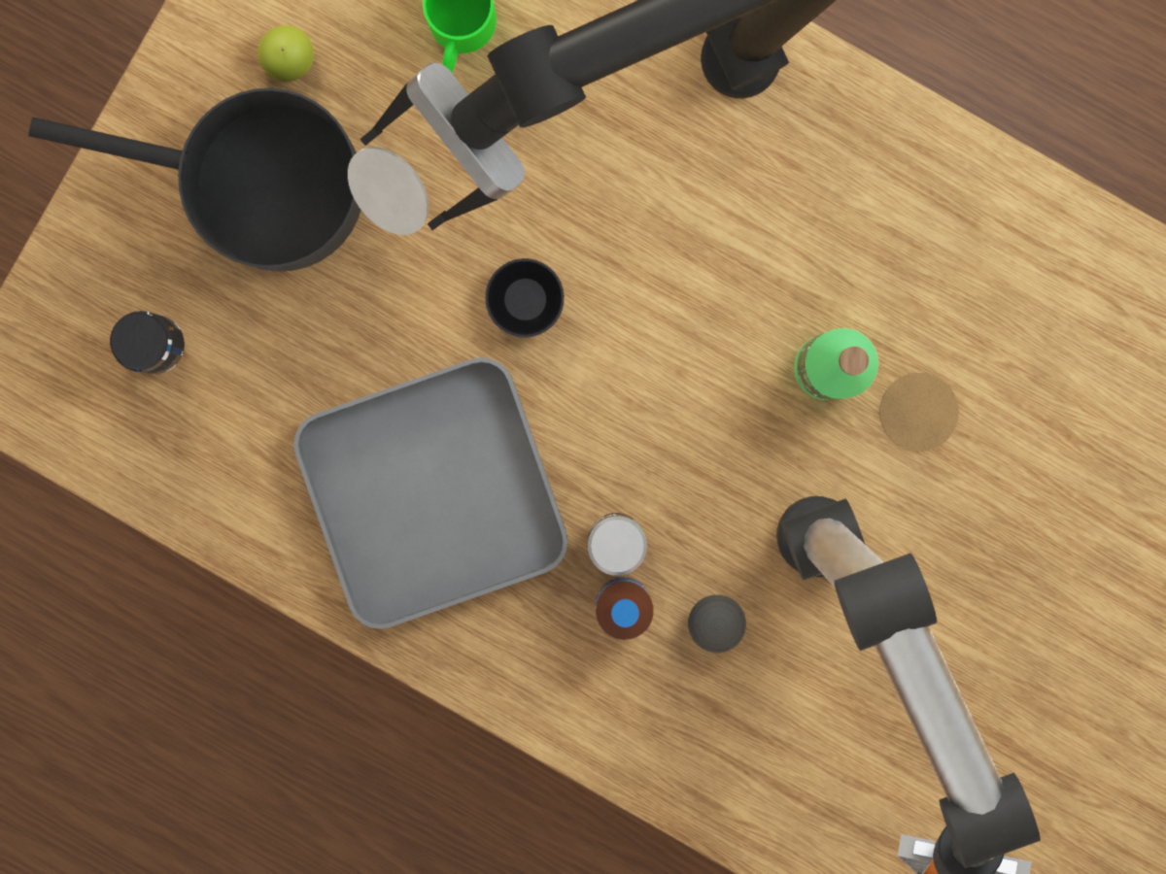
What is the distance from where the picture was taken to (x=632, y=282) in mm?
2953

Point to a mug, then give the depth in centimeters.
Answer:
(460, 25), 294.8 centimeters

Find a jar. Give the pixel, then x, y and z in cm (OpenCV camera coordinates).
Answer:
[147,343], at (-48.3, -10.4, 283.4)

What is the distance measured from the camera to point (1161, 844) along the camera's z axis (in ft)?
9.695

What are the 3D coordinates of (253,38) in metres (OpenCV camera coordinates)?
(-0.381, -0.460, 2.952)

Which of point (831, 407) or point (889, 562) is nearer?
point (889, 562)

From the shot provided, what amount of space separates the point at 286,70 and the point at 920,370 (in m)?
0.803

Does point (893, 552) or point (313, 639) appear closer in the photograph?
point (893, 552)

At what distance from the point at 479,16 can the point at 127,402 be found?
23.74 inches

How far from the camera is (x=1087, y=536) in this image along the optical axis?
2.954 meters

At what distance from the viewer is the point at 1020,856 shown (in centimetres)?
295.5

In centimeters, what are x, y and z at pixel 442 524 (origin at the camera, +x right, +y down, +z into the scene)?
(-16.2, 10.1, 295.1)

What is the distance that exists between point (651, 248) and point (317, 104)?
1.376ft

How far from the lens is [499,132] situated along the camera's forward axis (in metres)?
2.509

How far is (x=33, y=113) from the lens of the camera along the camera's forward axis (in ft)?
12.427

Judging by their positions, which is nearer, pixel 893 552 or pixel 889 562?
pixel 889 562

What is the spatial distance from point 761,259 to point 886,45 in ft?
3.108

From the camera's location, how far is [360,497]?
295.1 centimetres

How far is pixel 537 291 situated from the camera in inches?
116.10
